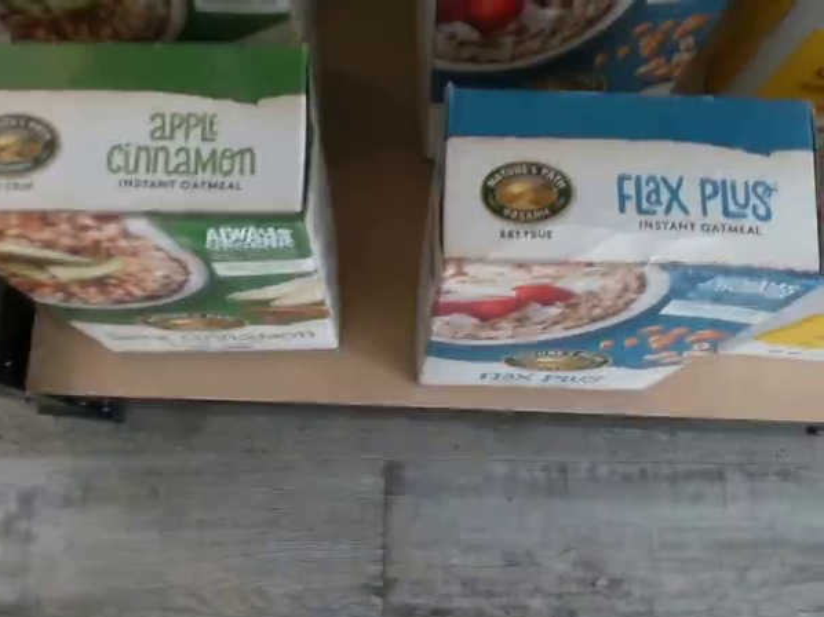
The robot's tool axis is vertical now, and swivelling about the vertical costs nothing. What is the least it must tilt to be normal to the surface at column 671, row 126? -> 7°
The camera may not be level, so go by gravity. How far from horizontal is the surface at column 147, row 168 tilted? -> 4°
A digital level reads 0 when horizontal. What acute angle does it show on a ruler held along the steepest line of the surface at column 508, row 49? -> 86°
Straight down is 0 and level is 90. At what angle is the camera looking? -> 12°
